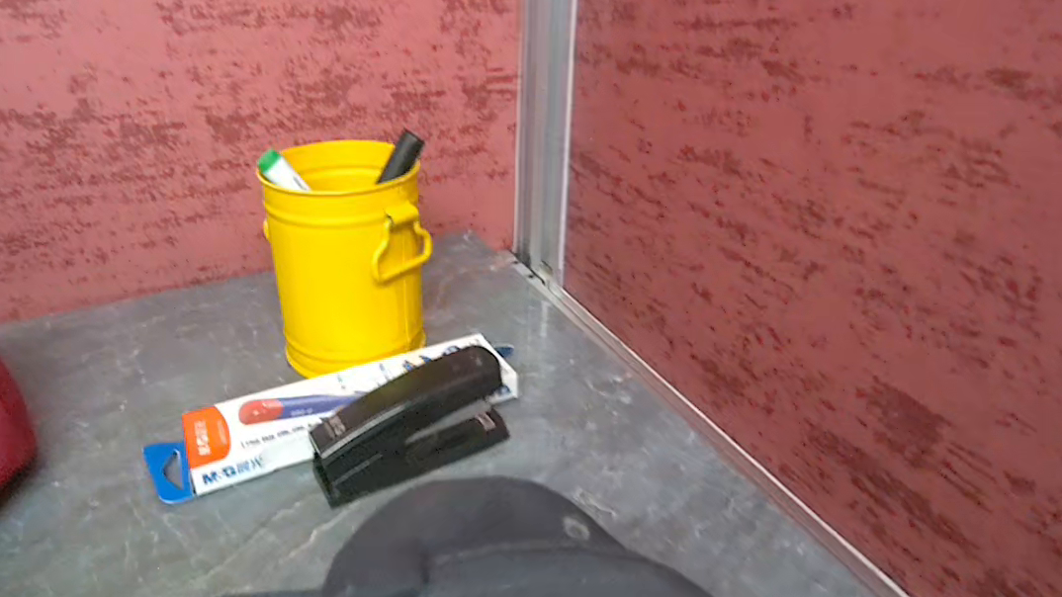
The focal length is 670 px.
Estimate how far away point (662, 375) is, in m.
0.493
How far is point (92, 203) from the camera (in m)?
0.475
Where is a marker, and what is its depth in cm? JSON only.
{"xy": [276, 169], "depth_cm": 38.1}
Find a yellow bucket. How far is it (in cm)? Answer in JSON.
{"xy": [348, 238], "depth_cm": 36.4}
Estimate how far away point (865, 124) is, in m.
0.303
